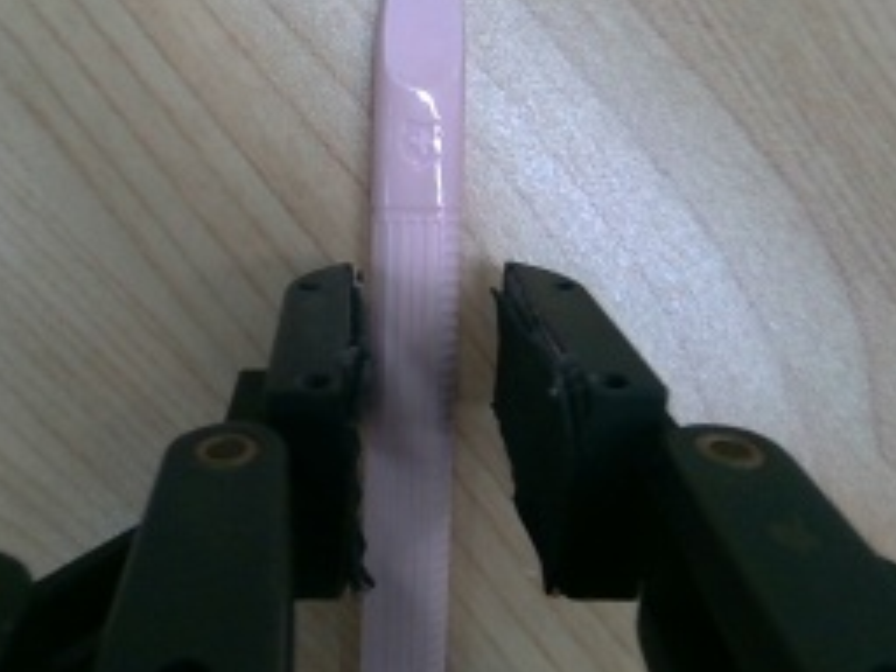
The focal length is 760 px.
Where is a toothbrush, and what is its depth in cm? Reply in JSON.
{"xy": [418, 50], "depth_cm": 10.9}
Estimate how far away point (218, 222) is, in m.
0.113
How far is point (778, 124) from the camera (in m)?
0.112
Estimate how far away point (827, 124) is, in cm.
11.2
